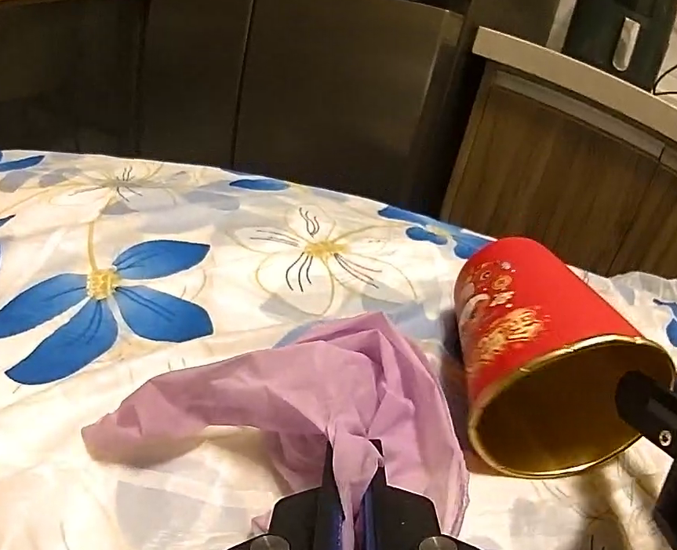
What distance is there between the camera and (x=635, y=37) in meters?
0.740

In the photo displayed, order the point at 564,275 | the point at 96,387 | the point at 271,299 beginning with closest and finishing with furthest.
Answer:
the point at 96,387 < the point at 564,275 < the point at 271,299

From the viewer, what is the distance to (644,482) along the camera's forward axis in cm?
15.0

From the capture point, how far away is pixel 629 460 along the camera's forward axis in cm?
16.0

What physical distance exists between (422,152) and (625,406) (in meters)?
0.636

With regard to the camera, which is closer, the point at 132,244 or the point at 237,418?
the point at 237,418

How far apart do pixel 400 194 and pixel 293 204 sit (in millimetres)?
471

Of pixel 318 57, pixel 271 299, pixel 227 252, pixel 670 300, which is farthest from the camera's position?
pixel 318 57

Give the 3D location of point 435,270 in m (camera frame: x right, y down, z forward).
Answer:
(0.053, -0.003, 0.261)

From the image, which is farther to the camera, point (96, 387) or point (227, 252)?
point (227, 252)

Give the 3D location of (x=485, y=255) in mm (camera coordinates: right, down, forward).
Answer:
(63, -9, 198)

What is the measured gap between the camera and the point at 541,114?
0.684m

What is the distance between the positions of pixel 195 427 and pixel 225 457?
1.6cm

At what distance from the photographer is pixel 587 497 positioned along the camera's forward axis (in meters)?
0.142

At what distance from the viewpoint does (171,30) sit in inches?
34.46

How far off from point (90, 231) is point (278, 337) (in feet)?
0.411

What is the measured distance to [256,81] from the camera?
802mm

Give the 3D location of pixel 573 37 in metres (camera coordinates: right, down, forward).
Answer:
(0.496, -0.534, 0.855)

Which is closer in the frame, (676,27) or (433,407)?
(433,407)

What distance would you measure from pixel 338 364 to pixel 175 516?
0.064 meters

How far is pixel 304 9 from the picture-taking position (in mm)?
695

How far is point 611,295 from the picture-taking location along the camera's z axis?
0.326 m

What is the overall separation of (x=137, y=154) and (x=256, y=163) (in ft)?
1.317
